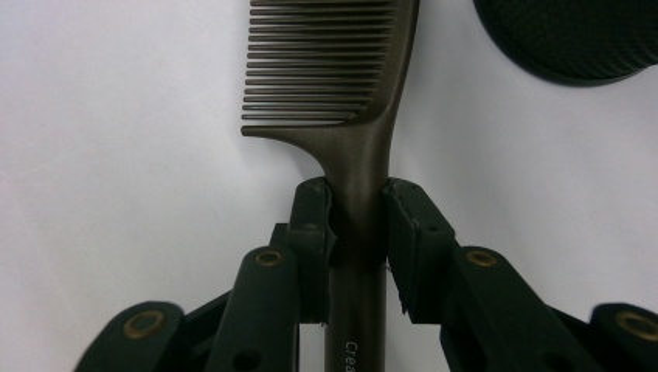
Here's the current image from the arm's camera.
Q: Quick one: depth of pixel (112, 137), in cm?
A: 11.4 centimetres
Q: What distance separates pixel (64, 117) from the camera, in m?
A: 0.113 metres
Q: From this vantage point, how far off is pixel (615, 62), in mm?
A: 107 millimetres
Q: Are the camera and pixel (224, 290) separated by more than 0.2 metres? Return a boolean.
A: False
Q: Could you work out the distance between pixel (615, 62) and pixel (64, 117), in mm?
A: 182 millimetres
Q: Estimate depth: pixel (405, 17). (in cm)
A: 9.0 centimetres
